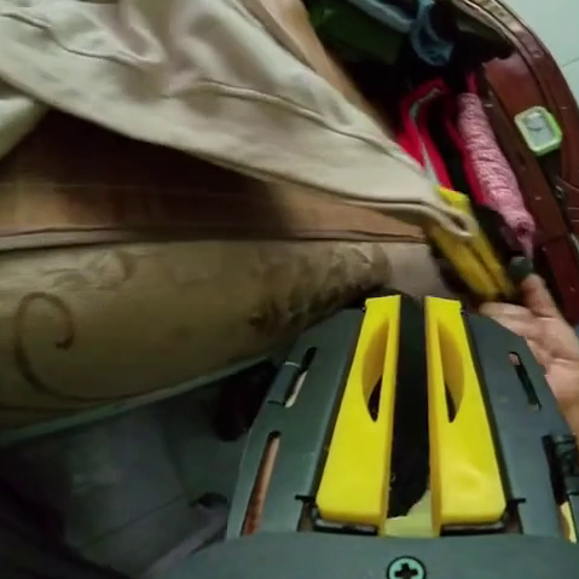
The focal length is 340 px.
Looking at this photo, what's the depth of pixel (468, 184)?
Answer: 76.4 centimeters
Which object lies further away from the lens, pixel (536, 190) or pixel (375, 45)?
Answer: pixel (536, 190)
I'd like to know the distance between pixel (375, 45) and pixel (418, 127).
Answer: 26.8 centimeters
